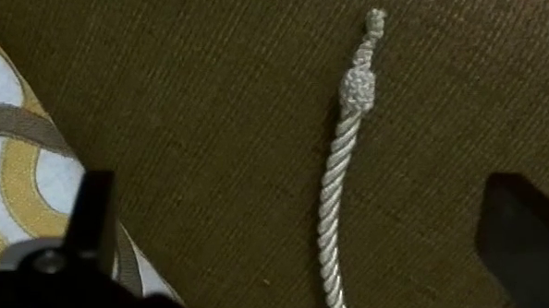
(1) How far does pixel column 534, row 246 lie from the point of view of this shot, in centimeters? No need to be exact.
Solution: 15 centimeters
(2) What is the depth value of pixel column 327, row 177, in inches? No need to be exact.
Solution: 16 inches
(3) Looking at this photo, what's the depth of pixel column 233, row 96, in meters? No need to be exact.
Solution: 0.40 meters
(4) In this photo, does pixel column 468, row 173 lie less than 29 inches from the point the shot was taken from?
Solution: yes
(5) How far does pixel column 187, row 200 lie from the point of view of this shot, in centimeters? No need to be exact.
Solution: 43 centimeters
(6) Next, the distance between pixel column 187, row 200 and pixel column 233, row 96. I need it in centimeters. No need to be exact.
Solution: 8 centimeters
